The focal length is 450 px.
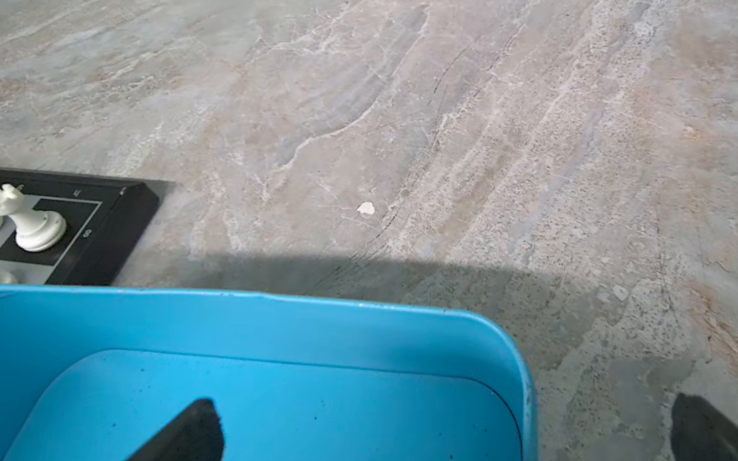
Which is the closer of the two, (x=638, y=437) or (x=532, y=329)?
(x=638, y=437)

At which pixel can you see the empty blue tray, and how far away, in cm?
(268,307), 15.0 cm

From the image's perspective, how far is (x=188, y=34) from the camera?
0.347 m

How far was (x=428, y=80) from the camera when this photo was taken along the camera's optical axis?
276 millimetres

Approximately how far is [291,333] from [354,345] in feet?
0.071

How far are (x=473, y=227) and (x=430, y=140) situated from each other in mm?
60

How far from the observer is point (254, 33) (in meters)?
0.335

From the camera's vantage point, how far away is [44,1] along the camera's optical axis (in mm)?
407

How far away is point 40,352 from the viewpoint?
19.3 centimetres

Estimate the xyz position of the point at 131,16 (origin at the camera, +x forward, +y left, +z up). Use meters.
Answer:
(0.374, 0.184, 0.161)

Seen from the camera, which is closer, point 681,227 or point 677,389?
point 677,389

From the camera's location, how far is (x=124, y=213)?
239mm

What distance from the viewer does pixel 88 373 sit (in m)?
0.207

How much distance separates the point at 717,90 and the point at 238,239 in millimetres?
278

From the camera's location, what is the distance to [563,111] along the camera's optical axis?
24.2 centimetres

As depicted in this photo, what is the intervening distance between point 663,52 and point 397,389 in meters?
0.251

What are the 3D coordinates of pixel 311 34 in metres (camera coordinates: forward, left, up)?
(0.324, 0.040, 0.134)

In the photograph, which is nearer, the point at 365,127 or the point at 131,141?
the point at 365,127
